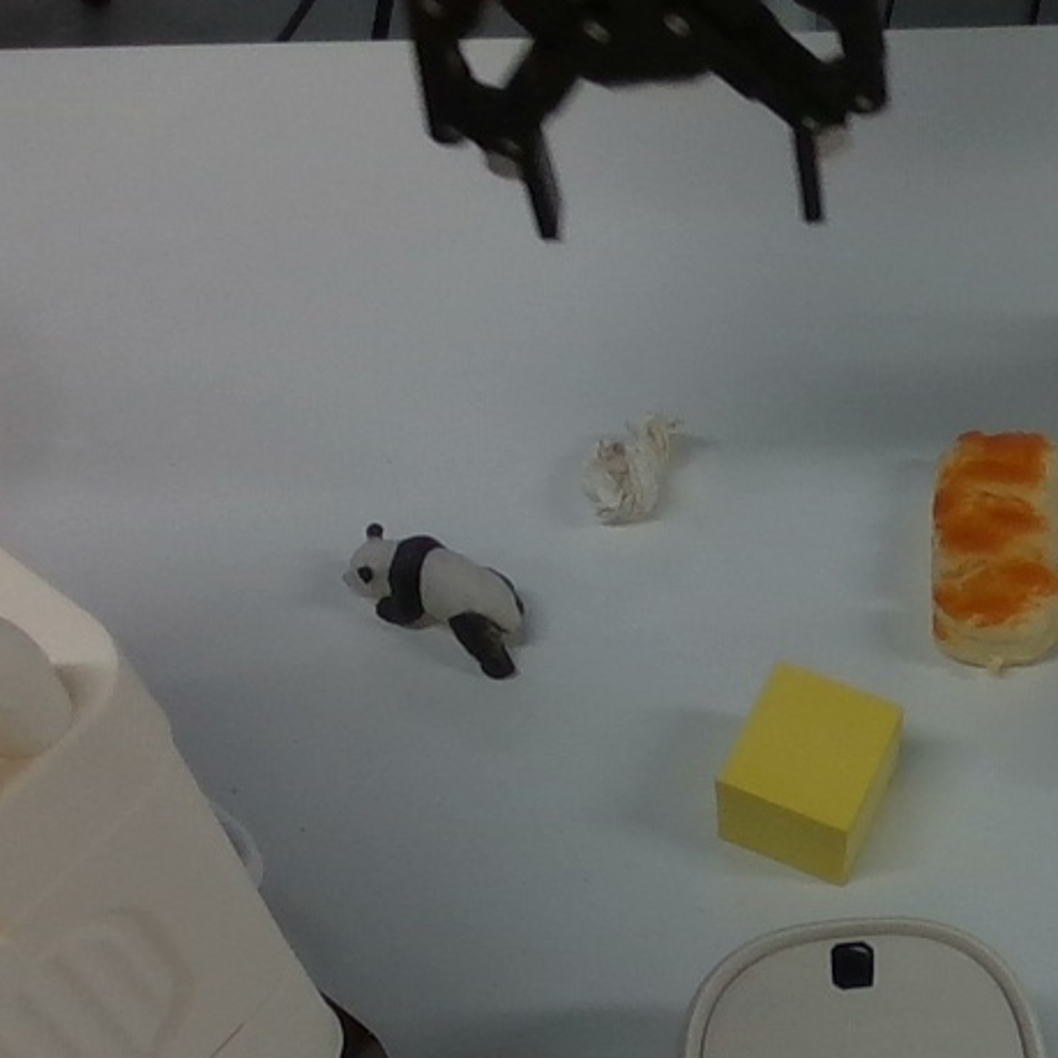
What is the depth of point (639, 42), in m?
0.649
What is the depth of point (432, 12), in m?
0.637
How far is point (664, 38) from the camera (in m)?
0.648
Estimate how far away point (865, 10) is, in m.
0.642
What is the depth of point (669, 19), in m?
0.632
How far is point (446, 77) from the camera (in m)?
0.658
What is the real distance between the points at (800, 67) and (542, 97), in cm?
8.6
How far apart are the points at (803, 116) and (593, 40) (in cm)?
7.3
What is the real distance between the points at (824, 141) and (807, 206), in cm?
2.4
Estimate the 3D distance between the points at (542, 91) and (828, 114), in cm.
9.4
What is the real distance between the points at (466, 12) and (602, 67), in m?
0.045
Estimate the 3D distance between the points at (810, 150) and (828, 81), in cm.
2.3
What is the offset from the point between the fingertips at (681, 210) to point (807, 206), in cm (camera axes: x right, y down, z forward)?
4.5, 0.3, -1.6
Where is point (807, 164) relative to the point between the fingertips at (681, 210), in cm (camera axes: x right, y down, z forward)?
4.5, -0.7, -3.0
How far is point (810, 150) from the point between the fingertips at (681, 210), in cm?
5.8
